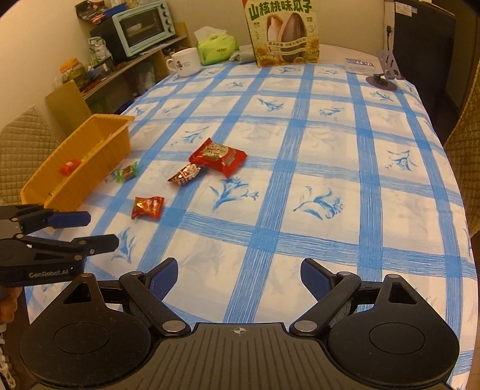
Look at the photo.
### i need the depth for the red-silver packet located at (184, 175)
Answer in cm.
Approx. 30.1 cm.

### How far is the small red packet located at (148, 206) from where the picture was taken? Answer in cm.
Approx. 28.0 cm.

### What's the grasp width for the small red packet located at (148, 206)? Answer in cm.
Approx. 2.6 cm.

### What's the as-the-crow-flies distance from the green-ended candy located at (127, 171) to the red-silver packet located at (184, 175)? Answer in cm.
Approx. 11.8 cm.

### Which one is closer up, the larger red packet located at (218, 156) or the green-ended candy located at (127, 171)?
The larger red packet.

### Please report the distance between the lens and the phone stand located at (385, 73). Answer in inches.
Approx. 14.7 in.

